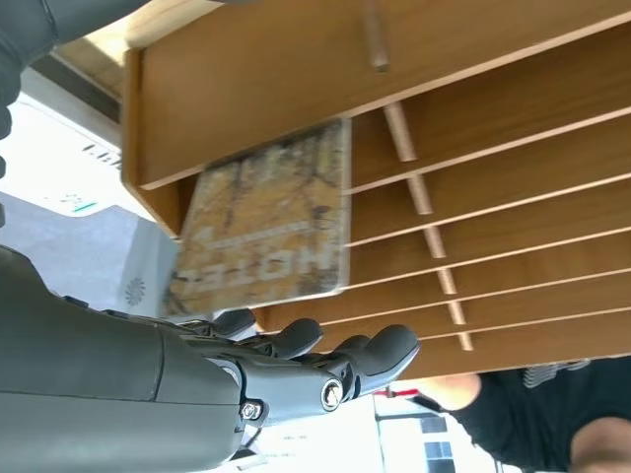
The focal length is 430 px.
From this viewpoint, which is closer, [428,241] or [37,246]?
[428,241]

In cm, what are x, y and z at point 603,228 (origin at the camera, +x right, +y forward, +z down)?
(10.1, 15.6, -0.3)

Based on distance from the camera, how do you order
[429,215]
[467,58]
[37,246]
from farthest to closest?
[37,246] > [429,215] > [467,58]

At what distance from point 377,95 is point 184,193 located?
9.2cm

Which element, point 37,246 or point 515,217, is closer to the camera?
point 515,217

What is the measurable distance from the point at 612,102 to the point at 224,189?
0.115 meters

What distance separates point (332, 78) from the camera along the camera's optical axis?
13.2 cm

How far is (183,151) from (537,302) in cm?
16.7

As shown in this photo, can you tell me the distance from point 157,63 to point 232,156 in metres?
0.068

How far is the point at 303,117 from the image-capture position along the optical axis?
0.133 m

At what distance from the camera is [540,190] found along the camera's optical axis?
5.71 inches

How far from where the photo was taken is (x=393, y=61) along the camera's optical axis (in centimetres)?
12.4

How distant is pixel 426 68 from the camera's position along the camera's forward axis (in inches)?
4.68

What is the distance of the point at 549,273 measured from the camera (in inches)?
7.13

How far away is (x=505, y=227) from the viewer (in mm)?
170

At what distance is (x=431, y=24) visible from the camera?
12.1cm

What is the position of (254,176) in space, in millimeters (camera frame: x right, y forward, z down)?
(-20, 136, -19)

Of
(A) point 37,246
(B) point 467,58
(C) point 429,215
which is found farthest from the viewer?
(A) point 37,246

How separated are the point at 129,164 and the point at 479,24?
0.414 ft

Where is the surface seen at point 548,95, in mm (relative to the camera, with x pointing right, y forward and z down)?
(69, 130, -42)

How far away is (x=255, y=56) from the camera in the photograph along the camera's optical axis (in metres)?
0.150

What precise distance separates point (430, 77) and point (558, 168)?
6.0 cm

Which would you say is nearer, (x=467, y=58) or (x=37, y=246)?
(x=467, y=58)
